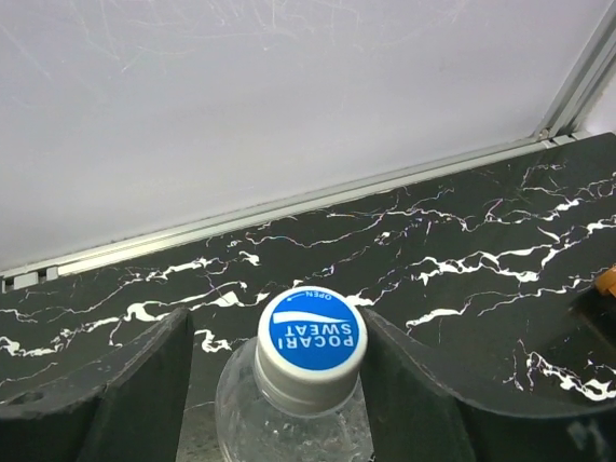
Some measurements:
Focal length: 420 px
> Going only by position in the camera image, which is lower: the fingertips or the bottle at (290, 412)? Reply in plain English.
In the camera image, the bottle at (290, 412) appears lower than the fingertips.
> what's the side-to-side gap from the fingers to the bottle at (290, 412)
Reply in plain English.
0.6cm right to line up with the bottle at (290, 412).
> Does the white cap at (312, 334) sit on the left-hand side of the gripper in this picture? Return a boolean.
False
